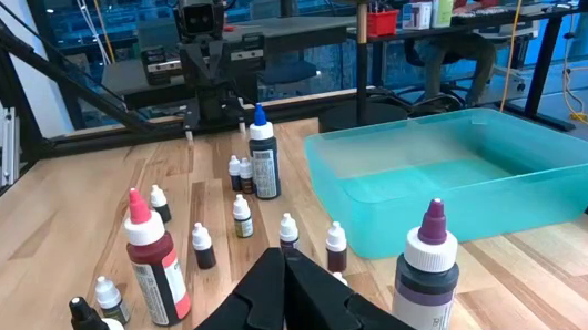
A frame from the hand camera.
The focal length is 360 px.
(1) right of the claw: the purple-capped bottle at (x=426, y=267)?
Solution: yes
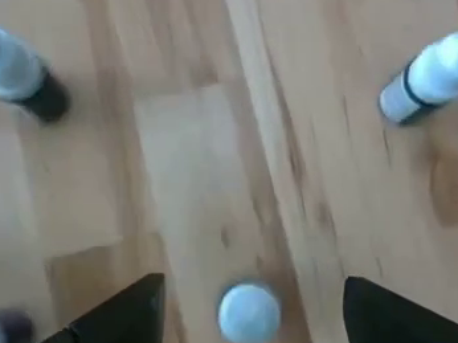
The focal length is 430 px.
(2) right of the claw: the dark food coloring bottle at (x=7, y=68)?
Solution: no
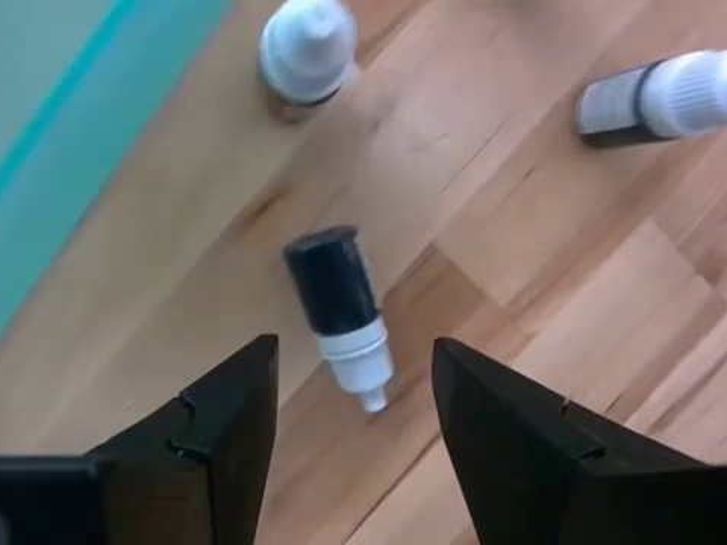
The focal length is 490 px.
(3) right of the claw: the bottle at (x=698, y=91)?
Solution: yes
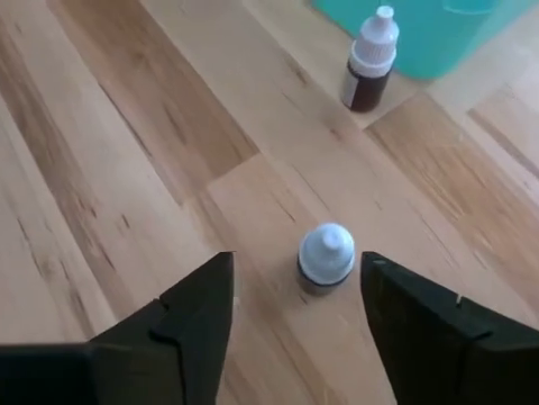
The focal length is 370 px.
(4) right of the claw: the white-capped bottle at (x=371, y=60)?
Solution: yes
